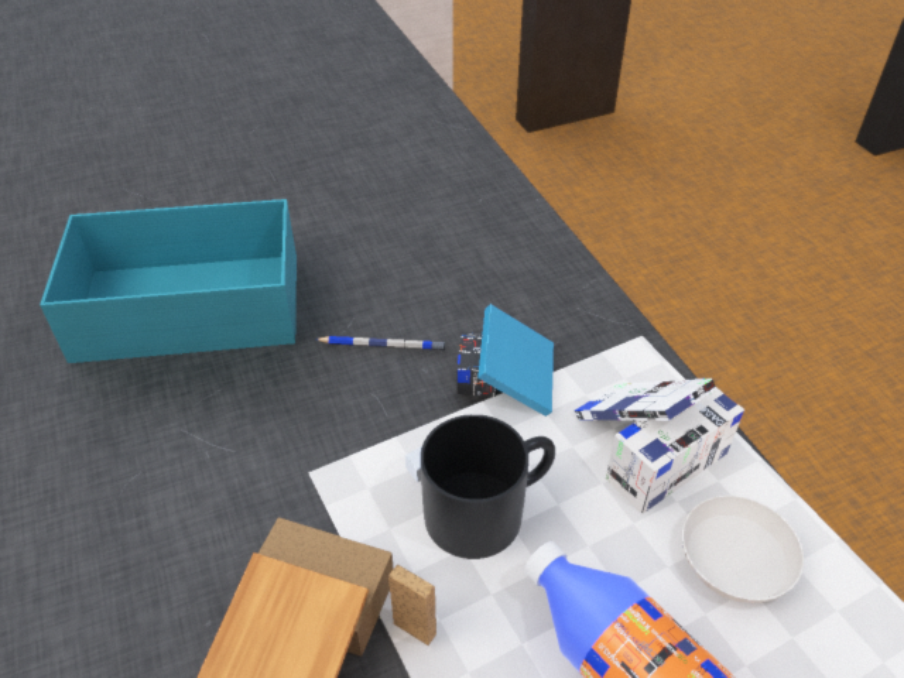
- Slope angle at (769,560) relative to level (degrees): 0
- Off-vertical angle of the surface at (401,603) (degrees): 0
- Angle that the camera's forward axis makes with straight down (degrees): 45
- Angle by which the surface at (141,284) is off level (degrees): 0
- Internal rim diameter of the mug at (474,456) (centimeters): 7.5
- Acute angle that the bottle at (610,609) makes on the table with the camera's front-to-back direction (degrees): 39
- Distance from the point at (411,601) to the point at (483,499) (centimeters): 8.4
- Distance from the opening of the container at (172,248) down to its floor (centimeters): 7.2
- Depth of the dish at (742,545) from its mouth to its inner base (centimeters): 1.6
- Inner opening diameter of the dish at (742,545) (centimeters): 8.6
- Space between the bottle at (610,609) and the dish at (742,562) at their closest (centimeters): 5.5
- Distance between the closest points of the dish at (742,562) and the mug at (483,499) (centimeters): 10.9
